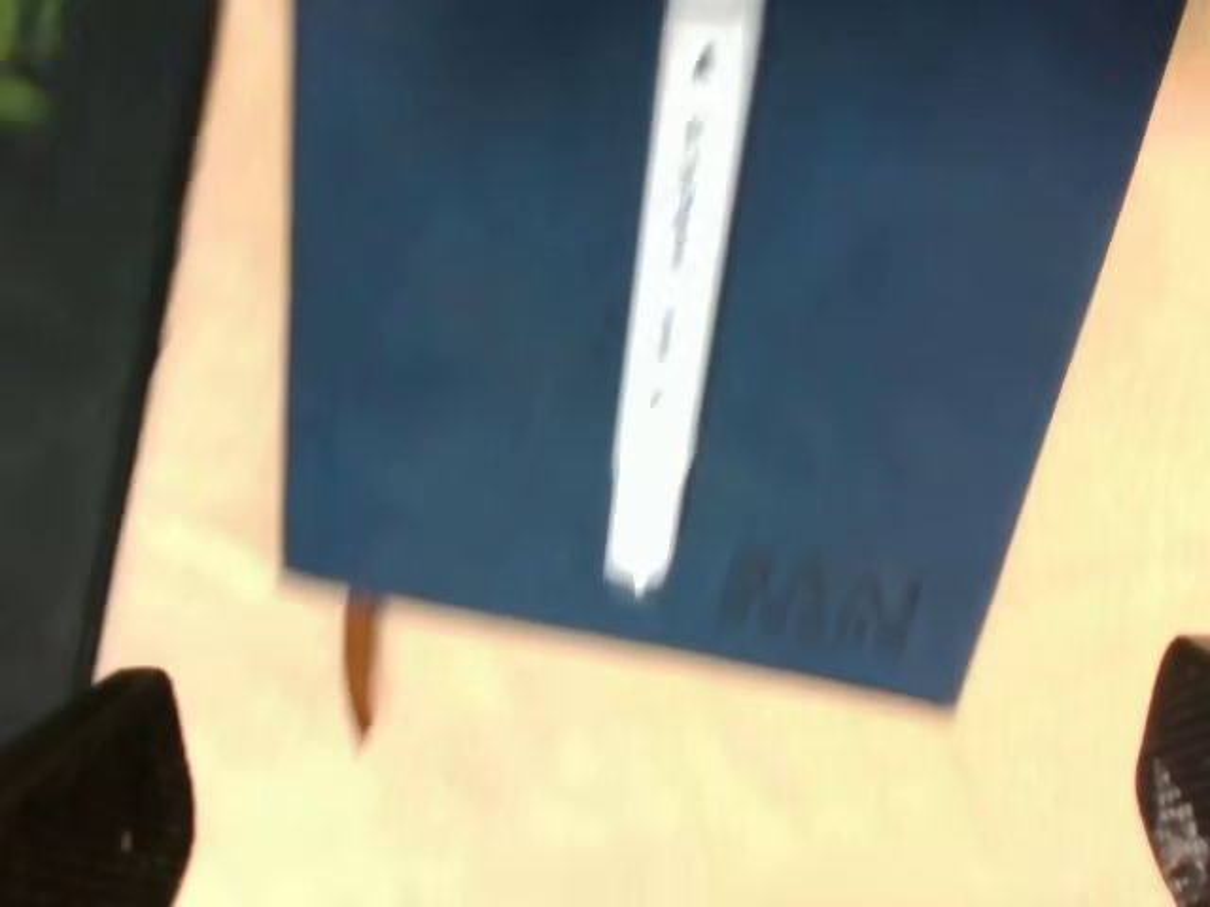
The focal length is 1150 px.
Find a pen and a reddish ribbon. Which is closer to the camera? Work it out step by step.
Pen: pixel (679, 286), depth: about 22.4 cm
Reddish ribbon: pixel (358, 667), depth: about 28.6 cm
Comparison: 22.4 < 28.6
Answer: pen
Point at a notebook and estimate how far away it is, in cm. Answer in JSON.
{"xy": [454, 339], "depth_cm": 23.5}
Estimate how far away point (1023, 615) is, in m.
0.260
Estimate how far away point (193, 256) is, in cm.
24.7
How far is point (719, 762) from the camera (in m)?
0.286
